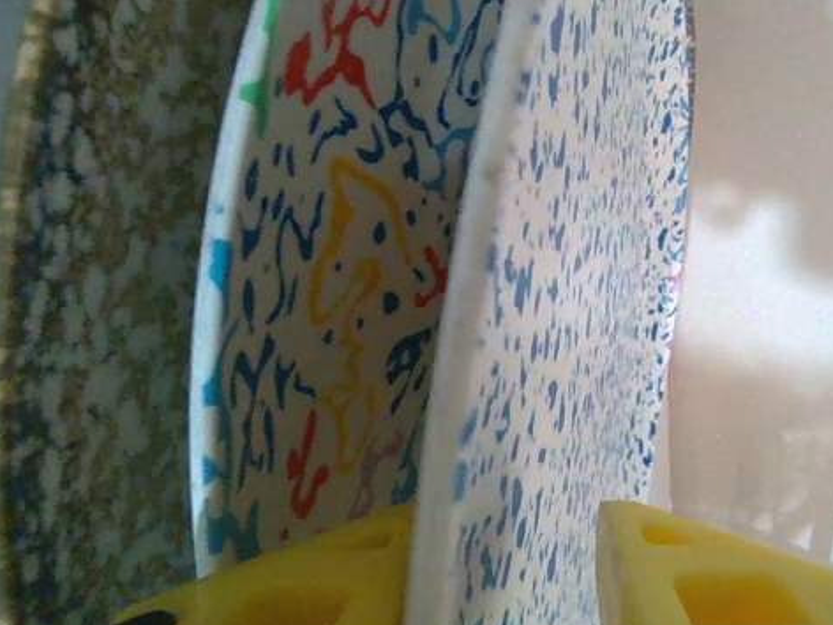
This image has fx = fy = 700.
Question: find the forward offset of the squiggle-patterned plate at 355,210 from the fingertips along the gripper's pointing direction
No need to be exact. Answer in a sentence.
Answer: The along-axis distance from the fingertips to the squiggle-patterned plate at 355,210 works out to 2 cm.

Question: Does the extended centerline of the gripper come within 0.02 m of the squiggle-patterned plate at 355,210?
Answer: Nope.

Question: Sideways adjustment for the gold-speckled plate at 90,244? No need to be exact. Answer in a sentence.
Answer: The left/right displacement of the gold-speckled plate at 90,244 relative to the tool tip is 4 cm left.

